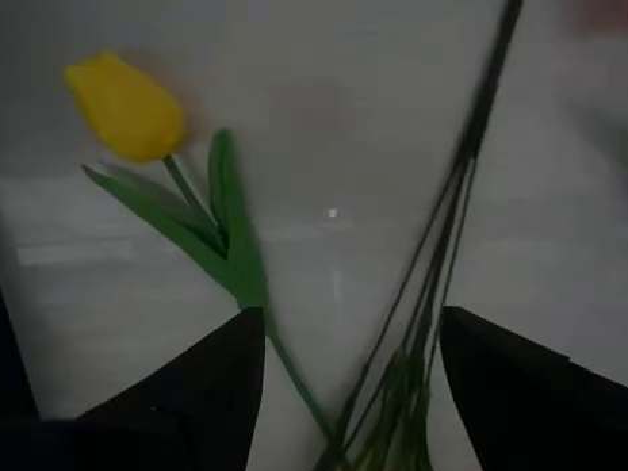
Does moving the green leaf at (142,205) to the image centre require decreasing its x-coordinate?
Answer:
no
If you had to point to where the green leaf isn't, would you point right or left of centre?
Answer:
right
